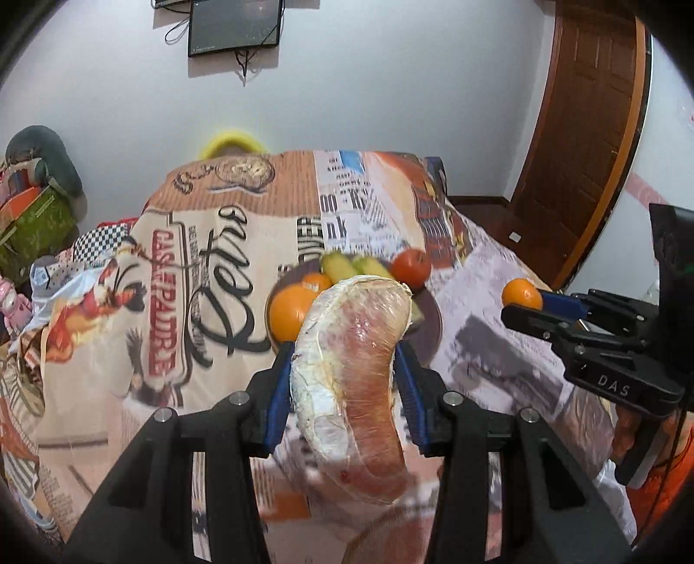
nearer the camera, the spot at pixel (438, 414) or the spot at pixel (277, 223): The spot at pixel (438, 414)
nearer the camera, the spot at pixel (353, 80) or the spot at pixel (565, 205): The spot at pixel (353, 80)
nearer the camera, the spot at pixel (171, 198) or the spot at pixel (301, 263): The spot at pixel (301, 263)
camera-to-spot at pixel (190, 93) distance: 81.5 centimeters
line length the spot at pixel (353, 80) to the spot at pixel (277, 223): 108.6 centimeters
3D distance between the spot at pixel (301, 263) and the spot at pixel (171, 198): 30.7 centimeters
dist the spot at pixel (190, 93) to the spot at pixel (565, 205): 238.5 centimeters
